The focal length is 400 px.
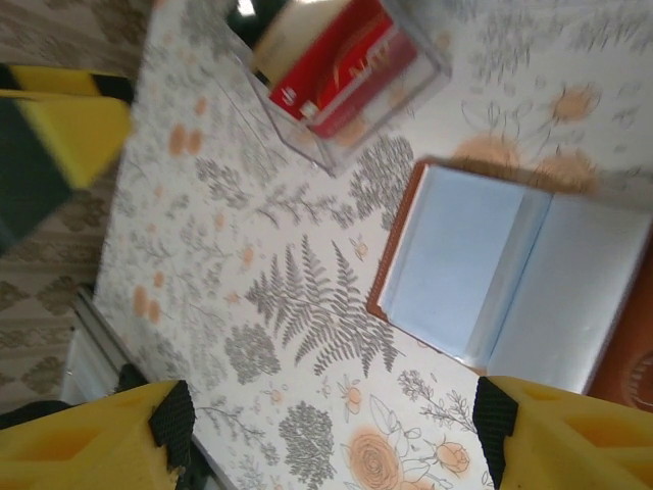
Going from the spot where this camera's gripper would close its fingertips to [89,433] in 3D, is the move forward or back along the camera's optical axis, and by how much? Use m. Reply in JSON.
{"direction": "back", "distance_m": 0.024}

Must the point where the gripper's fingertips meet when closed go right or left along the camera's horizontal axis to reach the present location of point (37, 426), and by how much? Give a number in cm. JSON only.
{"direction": "left", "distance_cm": 5.2}

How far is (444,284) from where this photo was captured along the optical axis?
22.0 centimetres

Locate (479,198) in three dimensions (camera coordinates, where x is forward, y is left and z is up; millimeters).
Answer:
(211, -79, 24)

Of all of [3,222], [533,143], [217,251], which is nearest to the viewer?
[3,222]

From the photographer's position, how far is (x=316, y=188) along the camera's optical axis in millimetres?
308

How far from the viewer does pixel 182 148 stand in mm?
450

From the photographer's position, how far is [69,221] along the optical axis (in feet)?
1.957

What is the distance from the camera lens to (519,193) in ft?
0.653

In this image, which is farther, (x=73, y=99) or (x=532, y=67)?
(x=532, y=67)

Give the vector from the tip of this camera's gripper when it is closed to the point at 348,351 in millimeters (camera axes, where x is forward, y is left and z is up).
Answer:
(184, -12, -39)

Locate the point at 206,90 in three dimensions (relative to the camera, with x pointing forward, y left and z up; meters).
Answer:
(0.423, 0.131, 0.165)

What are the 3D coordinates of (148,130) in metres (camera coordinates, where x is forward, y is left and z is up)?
(0.511, 0.234, 0.148)

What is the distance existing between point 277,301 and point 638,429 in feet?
0.920

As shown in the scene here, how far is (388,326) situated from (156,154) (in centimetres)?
38.1

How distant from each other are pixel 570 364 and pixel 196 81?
435mm

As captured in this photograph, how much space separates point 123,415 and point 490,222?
187mm

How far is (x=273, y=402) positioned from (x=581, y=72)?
30.1 cm

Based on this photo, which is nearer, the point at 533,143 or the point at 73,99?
the point at 73,99

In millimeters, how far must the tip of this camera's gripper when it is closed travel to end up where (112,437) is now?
47

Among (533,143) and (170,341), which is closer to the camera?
(533,143)

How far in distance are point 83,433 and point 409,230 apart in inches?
7.78

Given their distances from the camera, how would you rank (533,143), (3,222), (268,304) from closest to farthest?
(3,222), (533,143), (268,304)

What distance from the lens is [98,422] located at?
7.0cm

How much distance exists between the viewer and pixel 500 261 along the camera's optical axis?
203 mm

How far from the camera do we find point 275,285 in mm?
330

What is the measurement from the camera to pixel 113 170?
0.617m
